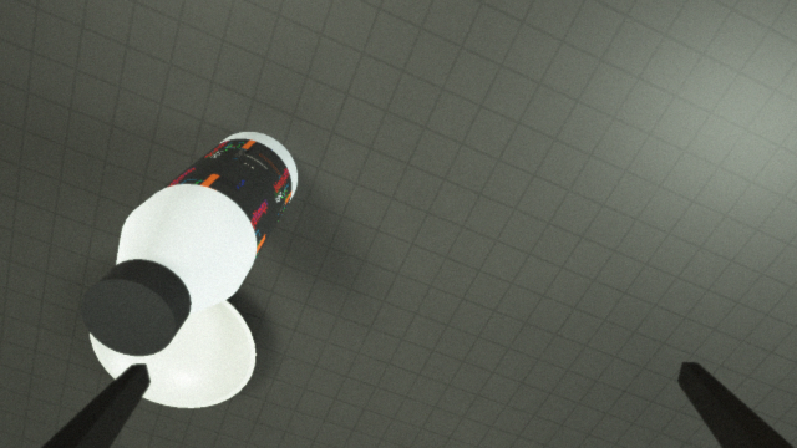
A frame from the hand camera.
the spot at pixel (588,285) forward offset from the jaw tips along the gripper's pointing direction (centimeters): 19.4
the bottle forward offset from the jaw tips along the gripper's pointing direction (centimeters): 7.8
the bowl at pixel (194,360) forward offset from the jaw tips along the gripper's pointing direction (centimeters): 19.4
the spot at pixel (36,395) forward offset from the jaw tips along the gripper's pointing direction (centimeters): 20.0
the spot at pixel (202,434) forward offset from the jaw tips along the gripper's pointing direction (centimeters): 20.1
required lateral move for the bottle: left
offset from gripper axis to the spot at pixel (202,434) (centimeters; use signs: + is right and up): -15.5, -22.6
